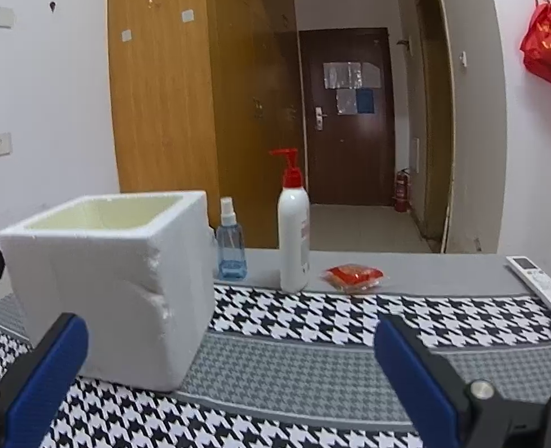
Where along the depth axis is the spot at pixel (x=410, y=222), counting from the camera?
3.29 m

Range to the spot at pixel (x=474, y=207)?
1.56 m

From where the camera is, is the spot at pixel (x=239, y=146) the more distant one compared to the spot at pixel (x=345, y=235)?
nope

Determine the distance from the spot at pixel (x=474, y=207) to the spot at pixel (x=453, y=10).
1.10 m

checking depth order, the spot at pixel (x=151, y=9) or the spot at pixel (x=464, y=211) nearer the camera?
the spot at pixel (x=151, y=9)

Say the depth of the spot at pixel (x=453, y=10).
1.50 m

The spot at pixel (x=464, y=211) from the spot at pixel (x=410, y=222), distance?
1.58 m

